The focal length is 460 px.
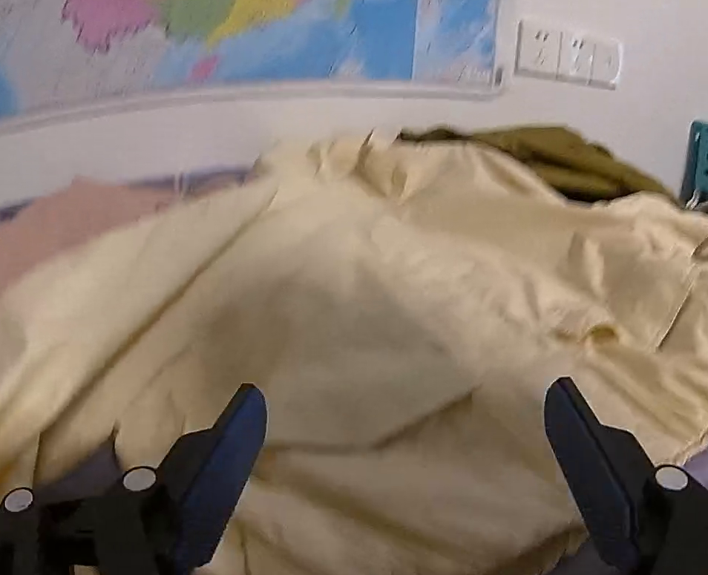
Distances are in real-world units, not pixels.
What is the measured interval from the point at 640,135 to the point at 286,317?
0.837 meters

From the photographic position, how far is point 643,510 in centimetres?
6.0

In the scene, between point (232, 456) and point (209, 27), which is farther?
point (209, 27)

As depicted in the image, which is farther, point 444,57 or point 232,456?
point 444,57

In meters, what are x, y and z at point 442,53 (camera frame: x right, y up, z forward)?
(0.121, 0.333, 0.579)

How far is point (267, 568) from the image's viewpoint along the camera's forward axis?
17.0cm

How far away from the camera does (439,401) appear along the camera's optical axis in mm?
250

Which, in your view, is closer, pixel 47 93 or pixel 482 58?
pixel 47 93

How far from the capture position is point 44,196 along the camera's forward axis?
0.463m

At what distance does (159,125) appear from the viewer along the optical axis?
0.523 meters

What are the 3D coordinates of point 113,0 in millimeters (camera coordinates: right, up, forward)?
(-299, 332, 410)

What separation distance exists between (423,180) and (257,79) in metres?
0.251

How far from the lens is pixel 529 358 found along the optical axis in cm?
28.0

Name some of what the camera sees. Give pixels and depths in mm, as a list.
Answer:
- cream jacket (365, 353): 268 mm

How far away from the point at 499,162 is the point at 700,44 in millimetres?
722

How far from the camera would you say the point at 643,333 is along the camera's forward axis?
29.9 centimetres

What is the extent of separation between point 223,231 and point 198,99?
29.6 centimetres

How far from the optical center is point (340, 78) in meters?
0.562
